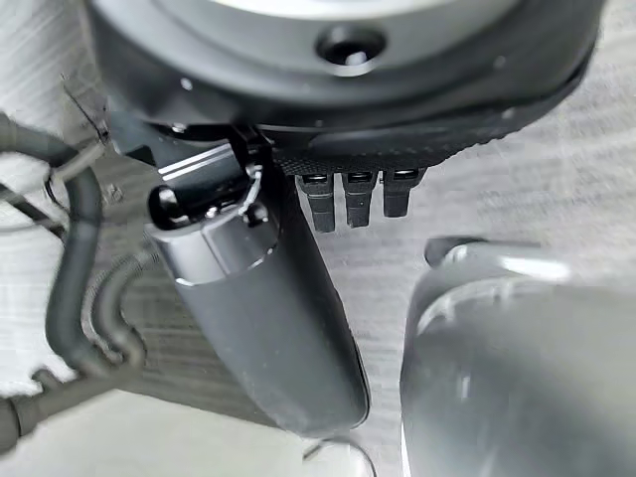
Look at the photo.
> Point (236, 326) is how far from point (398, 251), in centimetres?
Estimated: 58.3 centimetres.
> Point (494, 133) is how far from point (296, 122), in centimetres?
Estimated: 4.1 centimetres.
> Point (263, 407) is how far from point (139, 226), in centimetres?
Estimated: 102.5 centimetres.
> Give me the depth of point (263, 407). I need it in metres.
0.104 metres.
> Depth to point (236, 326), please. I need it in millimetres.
It's 79 millimetres away.
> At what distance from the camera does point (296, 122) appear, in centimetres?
About 5.8 centimetres.
